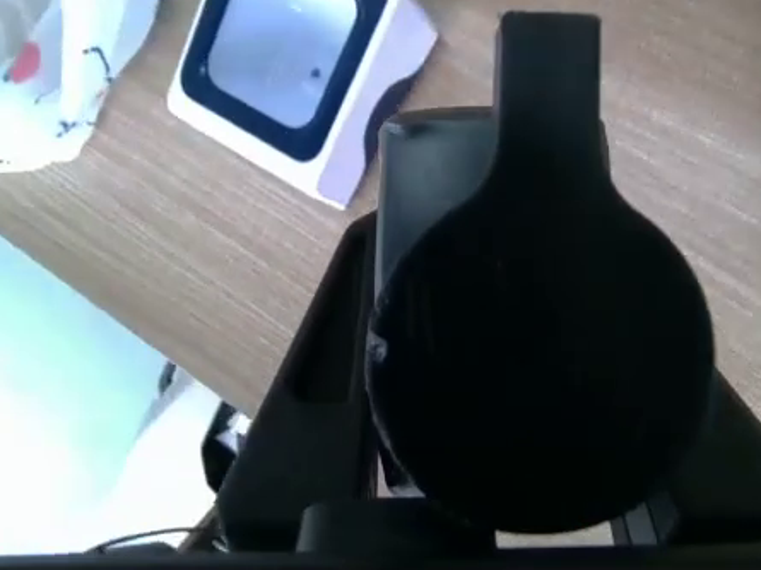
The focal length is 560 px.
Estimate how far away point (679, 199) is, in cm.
27.0
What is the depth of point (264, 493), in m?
0.07
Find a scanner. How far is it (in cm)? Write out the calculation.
Position in the image: (298, 48)
Endpoints: (202, 2), (396, 107)
Apparent size = sqrt((396 - 202)**2 + (107 - 2)**2) = 221 px
True size ~ 10.2 cm
Distance = focal length * true size / apparent size = 560 * 10.2 / 221 = 25.8 cm
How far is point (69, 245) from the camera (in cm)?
35.6
